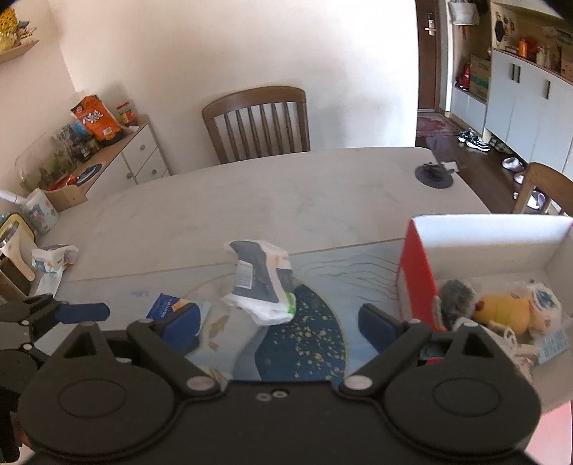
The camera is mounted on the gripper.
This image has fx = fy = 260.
**In this image, is the sideboard at <140, 150> over 41 cm away from the camera?**
yes

**Camera-to-yellow plush toy range? Use centimeters. A rough figure will do.**
approx. 21 cm

**Could you estimate how far the crumpled white packet at <54, 257> is from the camera? Use centimeters. A rough figure will do.**
approx. 40 cm

**i need the depth for pixel <292, 73>
Use centimeters. A rough figure will do.**
approx. 97 cm

**Find the distance between the box at <501, 243> and pixel <152, 161>. Use centimeters. A rough figure will do.**
approx. 129 cm

